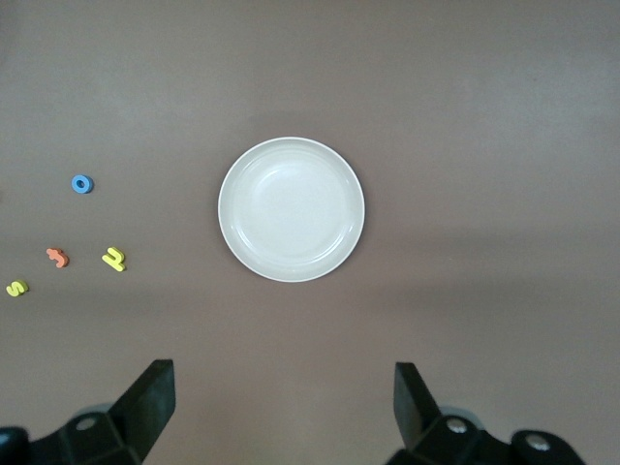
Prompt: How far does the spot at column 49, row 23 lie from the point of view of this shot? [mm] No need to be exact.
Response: about 485 millimetres

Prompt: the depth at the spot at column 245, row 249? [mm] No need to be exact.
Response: about 530 millimetres

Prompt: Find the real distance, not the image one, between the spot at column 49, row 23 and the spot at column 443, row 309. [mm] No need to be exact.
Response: about 668 millimetres

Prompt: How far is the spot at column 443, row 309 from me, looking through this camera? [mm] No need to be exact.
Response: about 561 millimetres

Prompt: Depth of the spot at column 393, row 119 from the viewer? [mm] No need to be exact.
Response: about 507 millimetres

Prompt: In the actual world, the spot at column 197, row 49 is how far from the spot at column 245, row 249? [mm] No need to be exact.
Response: about 274 millimetres

